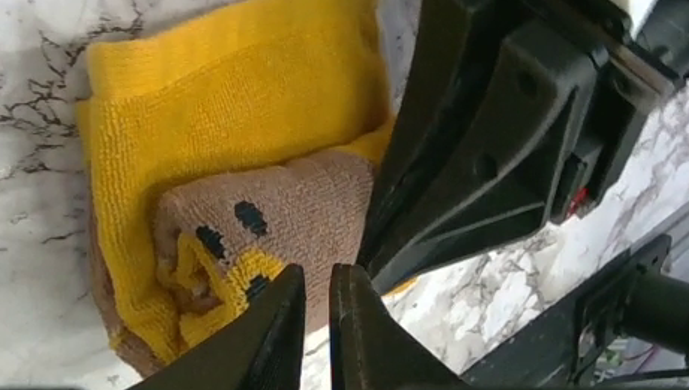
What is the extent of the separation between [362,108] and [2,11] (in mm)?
126

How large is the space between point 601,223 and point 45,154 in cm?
43.9

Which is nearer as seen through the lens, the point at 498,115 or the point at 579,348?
the point at 498,115

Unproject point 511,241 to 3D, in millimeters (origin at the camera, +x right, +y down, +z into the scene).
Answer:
(64, 18, 245)

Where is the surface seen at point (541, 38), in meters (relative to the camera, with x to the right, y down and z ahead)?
(0.052, -0.041, 0.168)

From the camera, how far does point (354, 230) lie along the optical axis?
0.221 meters

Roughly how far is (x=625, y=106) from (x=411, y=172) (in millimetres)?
69

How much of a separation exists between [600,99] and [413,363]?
5.42 inches

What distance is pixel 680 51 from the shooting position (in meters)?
0.198

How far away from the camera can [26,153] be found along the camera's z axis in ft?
0.583

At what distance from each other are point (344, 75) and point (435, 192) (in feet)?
0.198

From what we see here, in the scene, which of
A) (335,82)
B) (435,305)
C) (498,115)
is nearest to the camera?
(498,115)

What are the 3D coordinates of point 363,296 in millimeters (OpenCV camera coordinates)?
(4, 19, 119)

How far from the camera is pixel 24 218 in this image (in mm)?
182

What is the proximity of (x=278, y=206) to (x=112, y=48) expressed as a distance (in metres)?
0.064

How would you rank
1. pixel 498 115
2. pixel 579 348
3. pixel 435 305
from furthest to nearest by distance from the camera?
pixel 579 348 → pixel 435 305 → pixel 498 115

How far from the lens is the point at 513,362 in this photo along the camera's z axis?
0.450 meters

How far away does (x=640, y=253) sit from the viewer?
593 mm

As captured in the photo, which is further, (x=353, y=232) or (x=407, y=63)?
(x=407, y=63)

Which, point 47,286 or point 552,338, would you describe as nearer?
point 47,286

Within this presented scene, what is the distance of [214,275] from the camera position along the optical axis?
0.578 ft

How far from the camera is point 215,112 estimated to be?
202 mm

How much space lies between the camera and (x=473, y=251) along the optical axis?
24.3 centimetres
